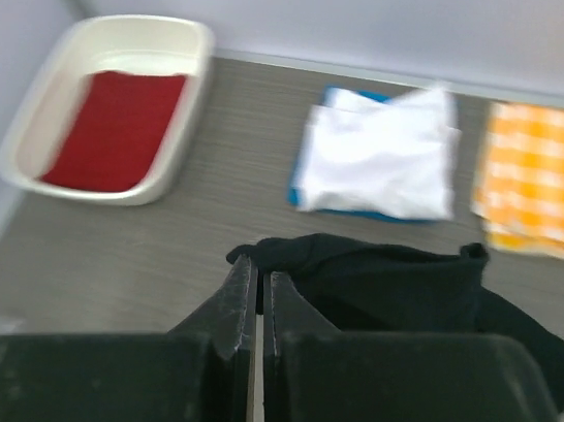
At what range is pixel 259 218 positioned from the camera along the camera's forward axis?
0.613 m

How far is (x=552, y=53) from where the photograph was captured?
59.9cm

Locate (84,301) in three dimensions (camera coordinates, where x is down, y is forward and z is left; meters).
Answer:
(0.135, 0.585, 0.294)

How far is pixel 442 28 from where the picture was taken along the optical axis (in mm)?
613

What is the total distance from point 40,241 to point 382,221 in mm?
538

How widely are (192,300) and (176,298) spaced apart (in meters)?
0.025

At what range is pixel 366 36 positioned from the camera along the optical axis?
2.182ft

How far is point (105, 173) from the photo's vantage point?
648 millimetres

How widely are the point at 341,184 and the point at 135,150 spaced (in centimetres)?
34.2

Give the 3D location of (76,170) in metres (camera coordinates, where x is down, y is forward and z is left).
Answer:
(-0.067, 0.661, 0.342)

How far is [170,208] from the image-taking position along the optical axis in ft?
2.086

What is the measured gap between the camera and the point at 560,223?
0.547 metres

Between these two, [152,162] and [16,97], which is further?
[16,97]

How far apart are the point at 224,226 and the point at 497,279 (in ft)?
1.266

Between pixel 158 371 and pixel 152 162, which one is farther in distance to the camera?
pixel 152 162

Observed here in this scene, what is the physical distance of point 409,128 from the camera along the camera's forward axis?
22.89 inches

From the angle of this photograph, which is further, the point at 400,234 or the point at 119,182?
the point at 119,182

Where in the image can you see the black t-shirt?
(390, 283)
